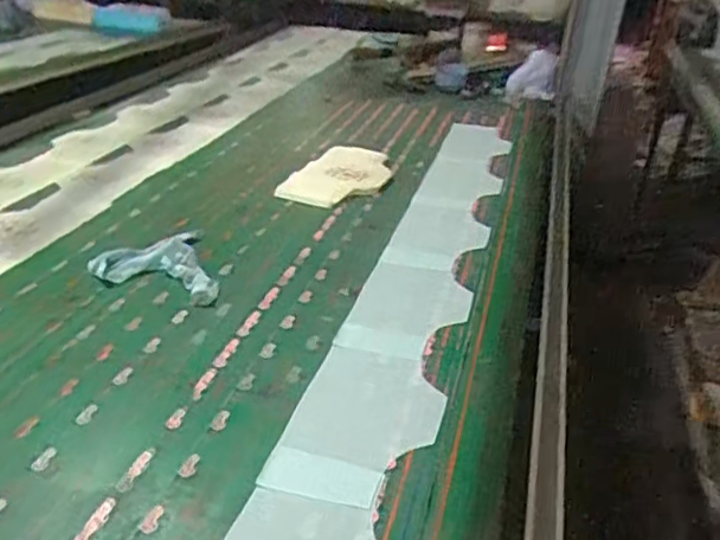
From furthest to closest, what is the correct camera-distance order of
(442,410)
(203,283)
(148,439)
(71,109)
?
(71,109) → (203,283) → (442,410) → (148,439)

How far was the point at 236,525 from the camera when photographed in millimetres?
680

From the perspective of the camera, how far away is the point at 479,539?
0.74m

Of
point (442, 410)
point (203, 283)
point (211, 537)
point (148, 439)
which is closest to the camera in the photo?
point (211, 537)

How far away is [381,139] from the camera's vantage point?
2053mm

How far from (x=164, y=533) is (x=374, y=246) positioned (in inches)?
29.72

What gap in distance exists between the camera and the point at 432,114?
7.580 feet

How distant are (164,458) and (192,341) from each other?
232 mm

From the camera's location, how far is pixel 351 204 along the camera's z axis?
146.9 centimetres

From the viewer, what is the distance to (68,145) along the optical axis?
1.69 metres

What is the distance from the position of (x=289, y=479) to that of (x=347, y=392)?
15.7cm

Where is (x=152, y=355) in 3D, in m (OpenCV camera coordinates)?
(-0.280, 0.116, 0.934)

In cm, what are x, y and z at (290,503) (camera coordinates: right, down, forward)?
(-7.1, 24.0, 71.1)

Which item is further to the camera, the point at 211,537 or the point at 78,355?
the point at 78,355

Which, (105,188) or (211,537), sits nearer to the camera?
(211,537)

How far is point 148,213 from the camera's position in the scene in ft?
4.53

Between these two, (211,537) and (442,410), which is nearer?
(211,537)

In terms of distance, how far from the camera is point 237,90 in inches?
95.19

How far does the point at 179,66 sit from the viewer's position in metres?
2.50

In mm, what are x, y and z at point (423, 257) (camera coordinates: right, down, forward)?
(108, -21, 1181)

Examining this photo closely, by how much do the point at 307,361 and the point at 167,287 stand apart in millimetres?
297

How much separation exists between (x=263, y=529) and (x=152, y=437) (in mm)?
192

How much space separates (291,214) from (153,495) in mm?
774
